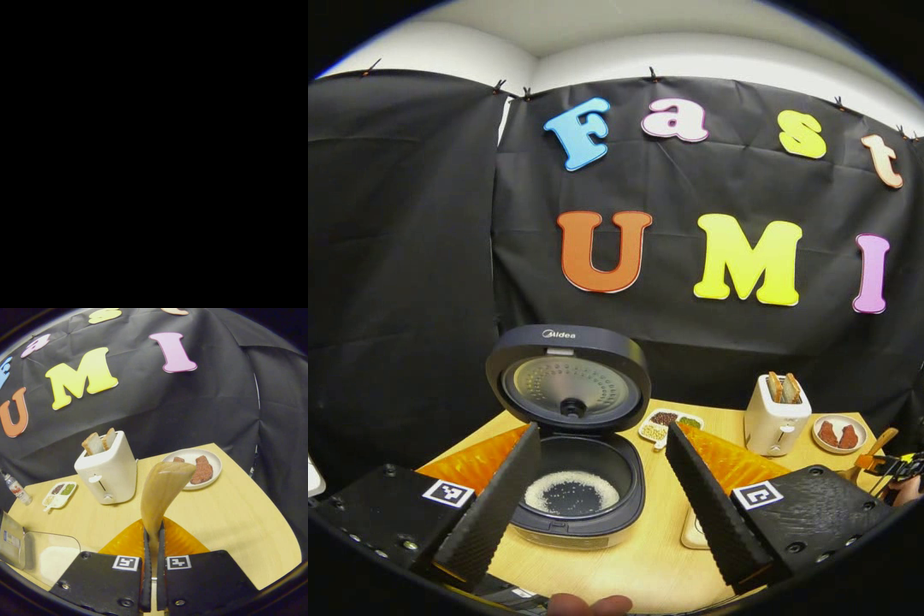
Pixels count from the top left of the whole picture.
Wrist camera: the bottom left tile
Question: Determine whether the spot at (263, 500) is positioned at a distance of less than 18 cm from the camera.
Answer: no

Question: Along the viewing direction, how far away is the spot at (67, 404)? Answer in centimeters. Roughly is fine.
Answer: Relative to the camera, the spot at (67, 404) sits at a depth of 52 cm.

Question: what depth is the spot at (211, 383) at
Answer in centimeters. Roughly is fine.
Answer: The spot at (211, 383) sits 54 cm from the camera.

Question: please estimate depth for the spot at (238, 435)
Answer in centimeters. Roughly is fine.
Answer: Seen from the camera, the spot at (238, 435) lies at a depth of 68 cm.

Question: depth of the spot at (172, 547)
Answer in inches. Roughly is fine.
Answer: Seen from the camera, the spot at (172, 547) lies at a depth of 3 in.

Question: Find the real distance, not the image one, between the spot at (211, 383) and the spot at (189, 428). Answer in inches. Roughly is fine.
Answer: The 3D distance between the spot at (211, 383) and the spot at (189, 428) comes to 12 in.

